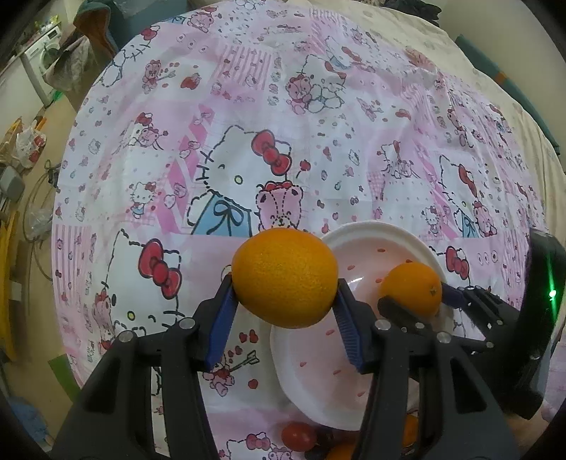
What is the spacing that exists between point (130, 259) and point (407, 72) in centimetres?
52.0

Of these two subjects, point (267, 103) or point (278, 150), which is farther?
point (267, 103)

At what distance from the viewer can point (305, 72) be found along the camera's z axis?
271 millimetres

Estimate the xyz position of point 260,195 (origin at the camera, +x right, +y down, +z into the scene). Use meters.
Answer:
(-0.022, -0.029, 0.199)

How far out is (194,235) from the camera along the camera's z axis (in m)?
0.173

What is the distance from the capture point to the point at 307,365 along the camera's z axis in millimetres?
156

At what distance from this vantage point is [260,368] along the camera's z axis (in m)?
0.152

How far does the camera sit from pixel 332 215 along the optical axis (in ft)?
0.685

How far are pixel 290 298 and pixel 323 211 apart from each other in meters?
0.129

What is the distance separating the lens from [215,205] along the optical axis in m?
0.185

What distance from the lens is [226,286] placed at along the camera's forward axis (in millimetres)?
103

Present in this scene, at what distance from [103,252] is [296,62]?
36.3 cm

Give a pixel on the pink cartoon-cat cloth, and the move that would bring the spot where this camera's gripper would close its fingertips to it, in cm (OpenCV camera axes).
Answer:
(248, 142), offset (-3.8, -12.6, 8.8)

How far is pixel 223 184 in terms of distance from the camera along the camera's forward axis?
0.194 meters

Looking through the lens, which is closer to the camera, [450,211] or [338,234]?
[338,234]

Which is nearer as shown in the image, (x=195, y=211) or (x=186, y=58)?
(x=195, y=211)

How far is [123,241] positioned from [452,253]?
35.1 centimetres

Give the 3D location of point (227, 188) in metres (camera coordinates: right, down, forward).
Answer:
(-0.052, -0.036, 0.194)
